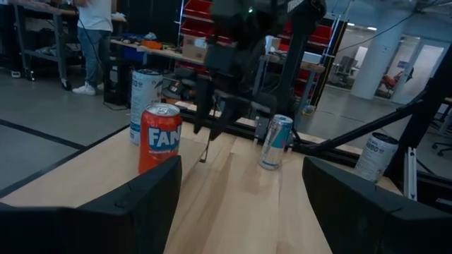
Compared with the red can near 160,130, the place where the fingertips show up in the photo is lower.
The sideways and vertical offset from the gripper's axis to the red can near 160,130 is 11.5 cm to the left and 6.7 cm down.
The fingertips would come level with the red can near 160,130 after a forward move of 23.6 cm.
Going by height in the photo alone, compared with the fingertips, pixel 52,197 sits lower.
